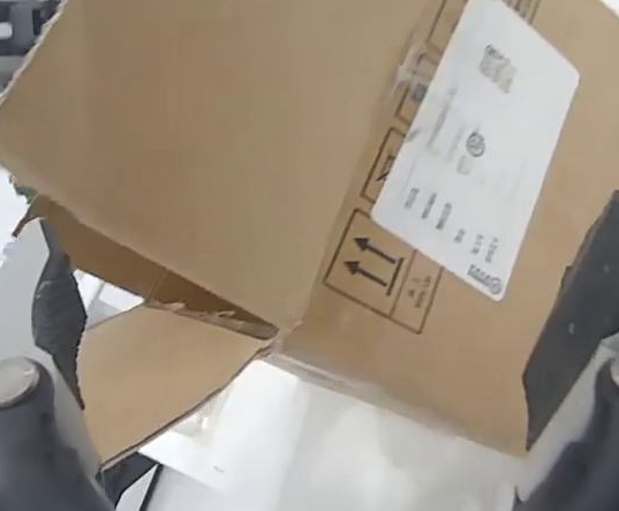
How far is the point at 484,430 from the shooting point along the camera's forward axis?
248 mm

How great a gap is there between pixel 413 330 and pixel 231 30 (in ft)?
0.44

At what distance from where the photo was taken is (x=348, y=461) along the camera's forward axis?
0.41 metres

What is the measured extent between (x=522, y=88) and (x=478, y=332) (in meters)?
0.12

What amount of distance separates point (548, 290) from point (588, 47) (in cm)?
12.7

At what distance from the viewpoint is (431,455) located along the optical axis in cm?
34.7

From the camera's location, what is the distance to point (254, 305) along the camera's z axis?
0.19 metres

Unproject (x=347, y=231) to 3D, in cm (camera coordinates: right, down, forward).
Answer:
(1.2, -0.8, 21.4)

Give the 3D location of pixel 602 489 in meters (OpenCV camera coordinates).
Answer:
(0.035, 0.028, 0.067)

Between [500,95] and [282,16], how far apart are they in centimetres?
11.6

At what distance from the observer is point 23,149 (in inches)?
5.34

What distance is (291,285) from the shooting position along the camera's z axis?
0.20 metres

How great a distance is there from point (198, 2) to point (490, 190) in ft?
0.49

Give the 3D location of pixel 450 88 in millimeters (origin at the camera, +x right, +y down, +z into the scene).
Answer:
(58, -71, 233)

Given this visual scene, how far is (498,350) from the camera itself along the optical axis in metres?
0.25

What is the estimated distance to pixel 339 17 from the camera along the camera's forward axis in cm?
19.6

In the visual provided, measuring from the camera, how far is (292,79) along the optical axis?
7.37 inches
